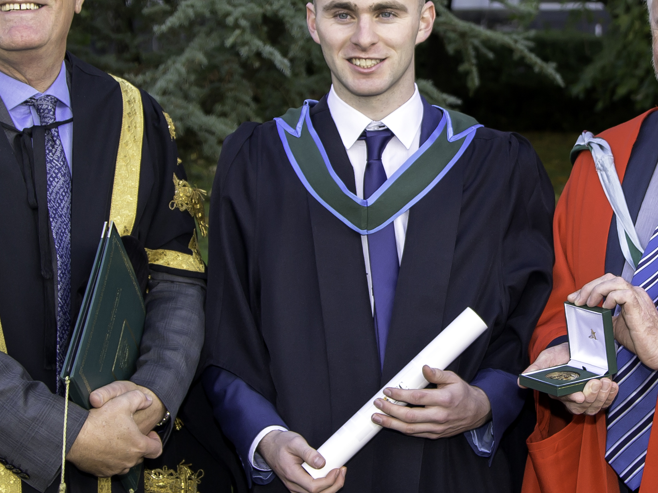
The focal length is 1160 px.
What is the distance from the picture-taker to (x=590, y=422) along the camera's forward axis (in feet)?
9.04

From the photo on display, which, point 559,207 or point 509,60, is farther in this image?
point 509,60

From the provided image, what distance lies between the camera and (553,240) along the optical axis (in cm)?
287

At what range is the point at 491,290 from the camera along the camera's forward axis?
2691 millimetres

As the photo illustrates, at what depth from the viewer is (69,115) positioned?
2.74 m

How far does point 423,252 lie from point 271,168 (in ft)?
1.42

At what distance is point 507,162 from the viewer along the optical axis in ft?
9.19

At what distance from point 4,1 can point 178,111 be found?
209 cm

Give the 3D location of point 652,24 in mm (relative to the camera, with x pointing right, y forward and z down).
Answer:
(764, 2695, -526)

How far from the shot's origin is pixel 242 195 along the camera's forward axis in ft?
9.06

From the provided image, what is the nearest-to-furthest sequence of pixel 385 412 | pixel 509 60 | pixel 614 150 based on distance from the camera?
pixel 385 412
pixel 614 150
pixel 509 60

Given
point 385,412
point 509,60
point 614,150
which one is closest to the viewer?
point 385,412

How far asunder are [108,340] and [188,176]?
9.29ft

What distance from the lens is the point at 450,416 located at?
246 centimetres

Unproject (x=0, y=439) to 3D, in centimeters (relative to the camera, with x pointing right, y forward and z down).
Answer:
(-69, 247, 41)

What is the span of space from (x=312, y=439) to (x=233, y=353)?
296 millimetres

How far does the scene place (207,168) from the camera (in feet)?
18.8

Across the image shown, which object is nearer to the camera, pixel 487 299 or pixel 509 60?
pixel 487 299

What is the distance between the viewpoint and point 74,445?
8.11 ft

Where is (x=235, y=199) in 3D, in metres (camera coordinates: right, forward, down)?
(-0.22, 2.76, -0.11)

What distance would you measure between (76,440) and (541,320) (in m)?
1.13

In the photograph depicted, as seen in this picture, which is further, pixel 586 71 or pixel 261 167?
pixel 586 71

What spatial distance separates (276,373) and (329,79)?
3270mm
